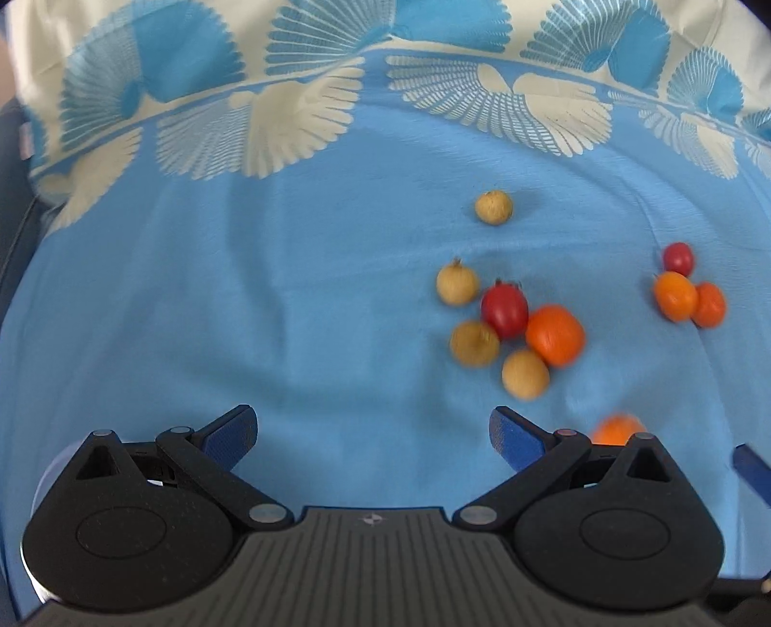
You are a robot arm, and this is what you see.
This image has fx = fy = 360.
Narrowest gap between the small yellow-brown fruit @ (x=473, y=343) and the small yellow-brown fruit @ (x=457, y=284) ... 2 centimetres
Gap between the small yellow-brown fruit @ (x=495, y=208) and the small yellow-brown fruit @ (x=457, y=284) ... 4 centimetres
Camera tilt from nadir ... 25 degrees
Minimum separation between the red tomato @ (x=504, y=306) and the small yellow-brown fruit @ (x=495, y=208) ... 5 centimetres
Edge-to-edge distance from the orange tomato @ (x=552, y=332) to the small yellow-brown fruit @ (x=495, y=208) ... 7 centimetres
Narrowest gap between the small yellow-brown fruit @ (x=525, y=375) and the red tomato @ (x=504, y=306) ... 1 centimetre
